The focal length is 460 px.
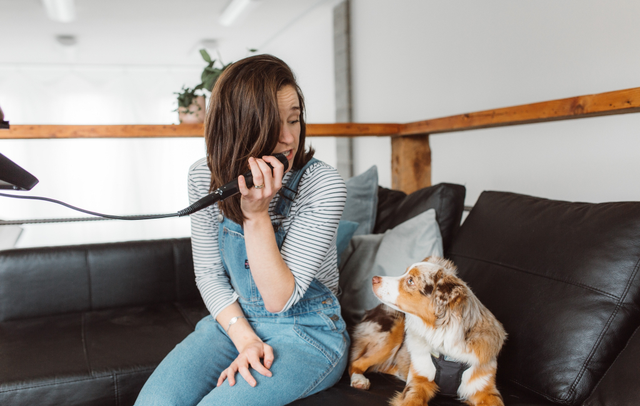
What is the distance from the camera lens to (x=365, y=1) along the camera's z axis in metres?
4.82

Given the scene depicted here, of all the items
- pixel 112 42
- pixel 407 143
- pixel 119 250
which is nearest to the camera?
pixel 119 250

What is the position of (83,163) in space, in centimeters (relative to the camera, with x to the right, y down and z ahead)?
(-369, -61, 720)

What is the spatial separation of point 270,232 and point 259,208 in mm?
67

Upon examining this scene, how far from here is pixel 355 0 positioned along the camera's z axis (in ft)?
16.5

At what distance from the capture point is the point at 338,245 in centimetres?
158

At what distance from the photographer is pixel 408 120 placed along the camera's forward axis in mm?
4254

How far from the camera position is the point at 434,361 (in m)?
1.07

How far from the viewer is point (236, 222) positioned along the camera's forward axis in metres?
1.14

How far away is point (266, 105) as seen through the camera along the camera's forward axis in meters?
1.03

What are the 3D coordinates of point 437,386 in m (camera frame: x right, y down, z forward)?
(0.27, 0.43, 1.08)

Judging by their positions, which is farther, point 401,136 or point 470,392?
point 401,136

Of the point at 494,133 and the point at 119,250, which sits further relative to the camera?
the point at 494,133

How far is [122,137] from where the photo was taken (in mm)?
2145

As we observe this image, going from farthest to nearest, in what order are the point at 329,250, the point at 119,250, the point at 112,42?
1. the point at 112,42
2. the point at 119,250
3. the point at 329,250

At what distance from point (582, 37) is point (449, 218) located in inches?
67.1

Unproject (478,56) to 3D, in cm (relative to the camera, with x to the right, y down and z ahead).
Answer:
(114, -106, 334)

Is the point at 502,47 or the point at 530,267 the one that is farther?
the point at 502,47

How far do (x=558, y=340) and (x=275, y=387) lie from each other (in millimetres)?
638

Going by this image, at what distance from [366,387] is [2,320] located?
4.68 feet

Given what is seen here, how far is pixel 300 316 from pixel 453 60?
301 cm

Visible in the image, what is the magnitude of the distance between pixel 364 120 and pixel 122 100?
16.4 feet

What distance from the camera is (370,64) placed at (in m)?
4.83
